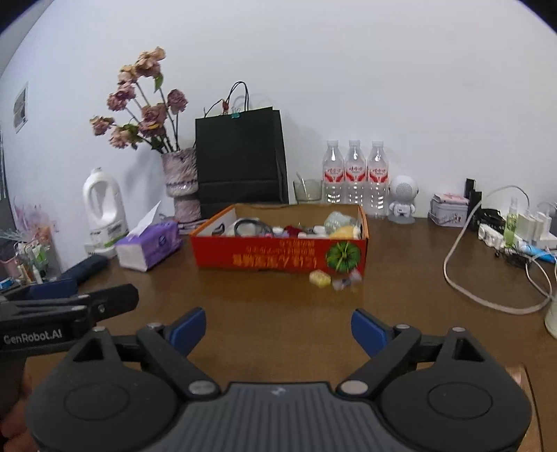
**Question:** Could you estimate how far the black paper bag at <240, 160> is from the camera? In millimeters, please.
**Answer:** 674 mm

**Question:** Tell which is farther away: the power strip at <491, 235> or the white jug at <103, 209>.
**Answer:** The white jug

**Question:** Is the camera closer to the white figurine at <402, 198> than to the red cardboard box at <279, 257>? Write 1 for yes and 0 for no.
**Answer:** 0

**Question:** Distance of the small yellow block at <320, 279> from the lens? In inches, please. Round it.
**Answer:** 16 in

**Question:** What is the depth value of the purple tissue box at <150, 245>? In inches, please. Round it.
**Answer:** 20 in

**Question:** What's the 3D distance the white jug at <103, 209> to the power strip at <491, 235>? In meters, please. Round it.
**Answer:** 1.00 m

